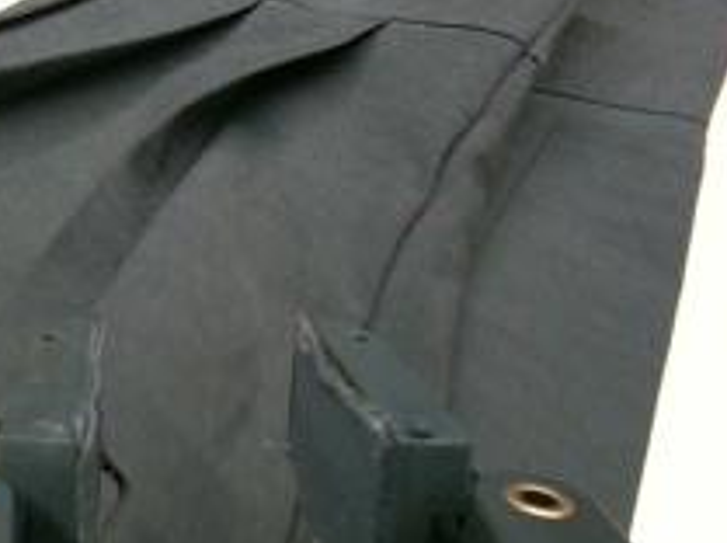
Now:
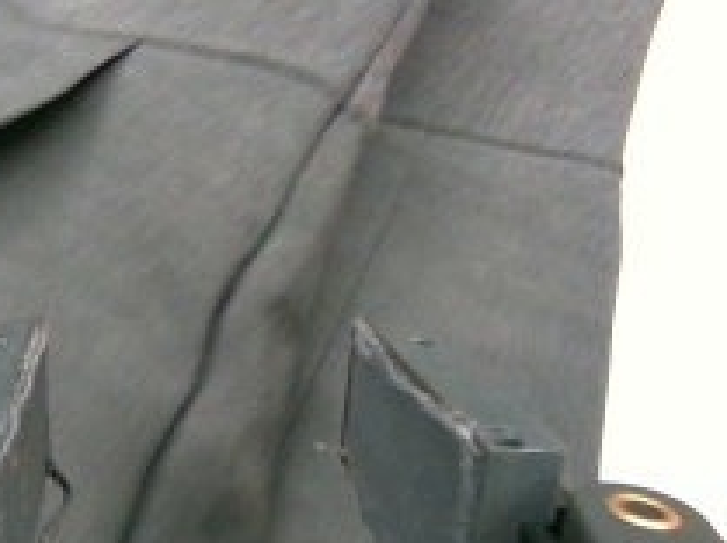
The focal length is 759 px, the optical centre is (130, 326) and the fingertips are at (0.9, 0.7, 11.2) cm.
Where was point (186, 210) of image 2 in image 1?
[422, 108]
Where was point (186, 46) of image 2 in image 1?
[421, 22]
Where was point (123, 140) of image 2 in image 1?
[379, 73]
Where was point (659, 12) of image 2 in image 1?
out of view
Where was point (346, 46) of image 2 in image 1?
[528, 20]
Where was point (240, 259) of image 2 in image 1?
[457, 134]
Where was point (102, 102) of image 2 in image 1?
[366, 53]
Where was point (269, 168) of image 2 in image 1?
[477, 84]
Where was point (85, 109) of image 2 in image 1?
[353, 57]
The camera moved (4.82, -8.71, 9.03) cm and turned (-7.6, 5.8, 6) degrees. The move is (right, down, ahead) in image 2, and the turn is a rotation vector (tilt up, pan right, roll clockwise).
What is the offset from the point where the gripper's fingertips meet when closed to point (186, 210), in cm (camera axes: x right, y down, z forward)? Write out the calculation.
In image 1: (422, 108)
Lens distortion: small
Corrected for the turn = (422, 108) rotated by (7.6, -5.8, -6) degrees = (319, -23)
Parallax in y = -23 - 210 = -233 px
Pixels from centre = -23 - 326 = -349 px
Depth = (focal length * move down - pixels from centre * move ahead) / parallax = (759 * (-8.71) - (-349) * 9.03) / (-233) = (-6610.89 - (-3151.47)) / (-233) = -3459.42 / (-233) = 14.8 cm
Right of the camera = (x - centre x) * depth / focal length = (186 - 130) * 14.8 / 759 = 1.1 cm
Down from the camera = (y - centre y) * depth / focal length = (210 - 326) * 14.8 / 759 = -2.3 cm
From the fingertips = (right, down, depth) - fingertips = (1.1, -2.3, 14.8) - (0.9, 0.7, 11.2) = (0.2, -3.0, 3.6) cm
Between the fingers? no
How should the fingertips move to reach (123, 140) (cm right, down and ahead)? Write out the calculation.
In image 1: (379, 73)
Lens distortion: small
Corrected for the turn = (379, 73) rotated by (7.6, -5.8, -6) degrees = (274, -58)
Parallax in y = -58 - 140 = -198 px
Pixels from centre = -58 - 326 = -384 px
Depth = (focal length * move down - pixels from centre * move ahead) / parallax = (759 * (-8.71) - (-384) * 9.03) / (-198) = (-6610.89 - (-3467.52)) / (-198) = -3143.37 / (-198) = 15.9 cm
Right of the camera = (x - centre x) * depth / focal length = (123 - 130) * 15.9 / 759 = -0.1 cm
Down from the camera = (y - centre y) * depth / focal length = (140 - 326) * 15.9 / 759 = -3.9 cm
From the fingertips = (right, down, depth) - fingertips = (-0.1, -3.9, 15.9) - (0.9, 0.7, 11.2) = (-1.0, -4.6, 4.7) cm
Between the fingers? no
